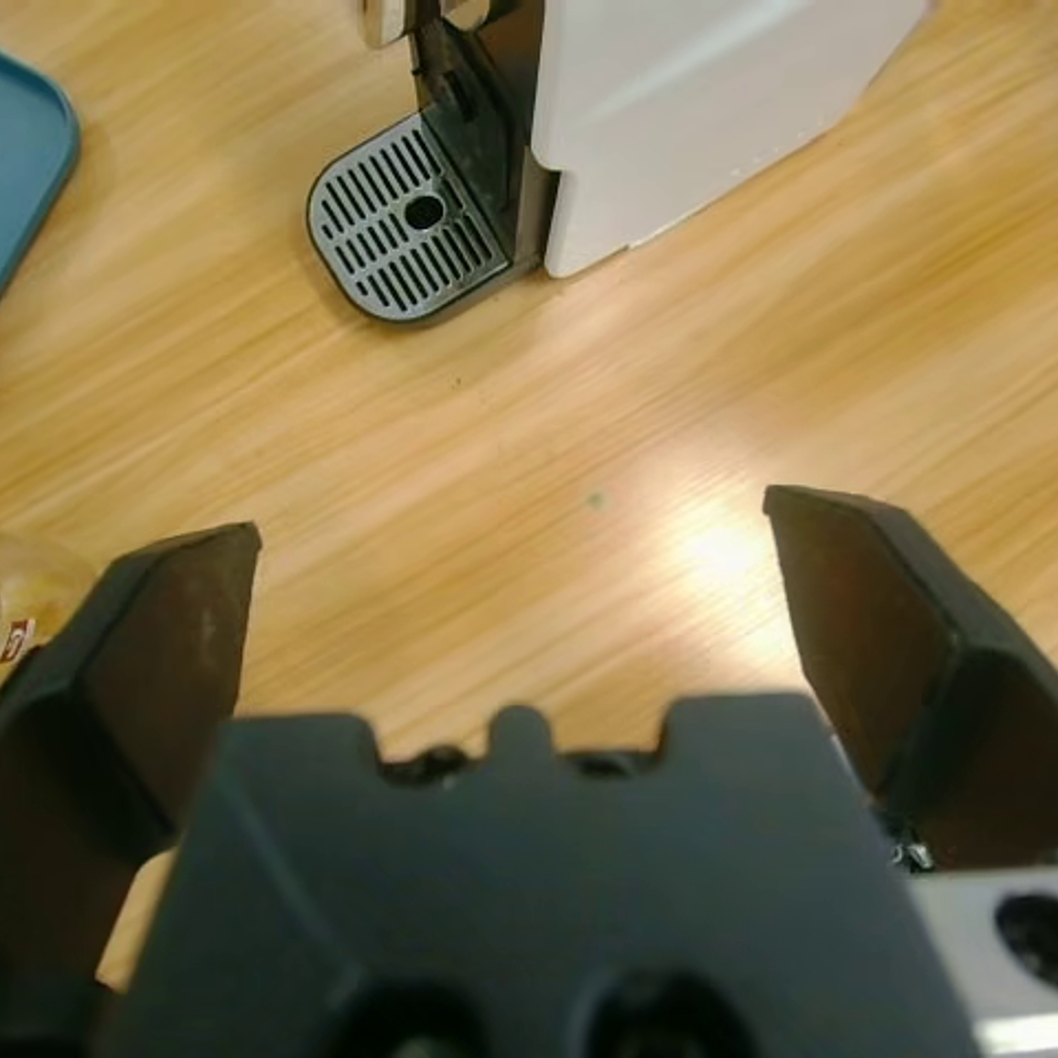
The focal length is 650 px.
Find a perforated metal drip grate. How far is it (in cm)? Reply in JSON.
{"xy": [402, 236], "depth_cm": 30.9}
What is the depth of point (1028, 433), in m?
0.35
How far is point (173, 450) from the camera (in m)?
0.33
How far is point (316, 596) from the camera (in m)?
0.33
